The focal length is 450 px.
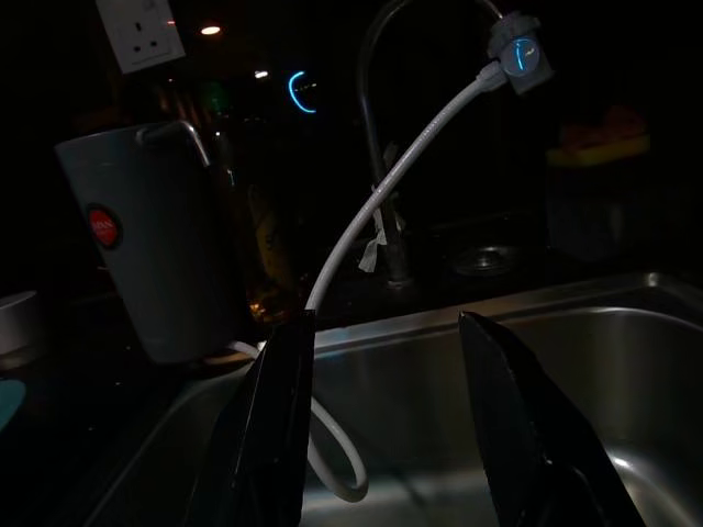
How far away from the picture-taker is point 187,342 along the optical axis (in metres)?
0.457

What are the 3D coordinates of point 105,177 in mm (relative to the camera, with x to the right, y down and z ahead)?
(-224, -71, 405)

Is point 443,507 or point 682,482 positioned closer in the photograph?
point 682,482

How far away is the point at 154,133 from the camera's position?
392 mm

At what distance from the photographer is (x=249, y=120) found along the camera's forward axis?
0.504m

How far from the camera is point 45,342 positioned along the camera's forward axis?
1.917ft

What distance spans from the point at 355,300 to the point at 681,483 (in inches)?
14.04

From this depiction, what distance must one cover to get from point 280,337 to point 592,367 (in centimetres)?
44.3

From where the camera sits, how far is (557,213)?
491 mm

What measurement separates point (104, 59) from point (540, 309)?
56.9 centimetres

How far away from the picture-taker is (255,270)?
0.489m

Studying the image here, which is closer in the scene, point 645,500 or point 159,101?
point 645,500

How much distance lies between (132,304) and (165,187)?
127 mm

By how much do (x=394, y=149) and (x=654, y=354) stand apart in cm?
33.2

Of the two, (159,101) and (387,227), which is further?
(159,101)

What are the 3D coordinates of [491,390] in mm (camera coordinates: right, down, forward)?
(29, 27, 89)

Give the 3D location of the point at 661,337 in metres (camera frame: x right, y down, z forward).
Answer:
(0.284, 0.075, 0.401)

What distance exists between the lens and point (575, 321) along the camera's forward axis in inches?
17.19

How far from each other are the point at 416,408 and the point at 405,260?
6.31 inches

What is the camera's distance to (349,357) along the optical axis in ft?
1.536

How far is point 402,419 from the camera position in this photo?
18.87 inches
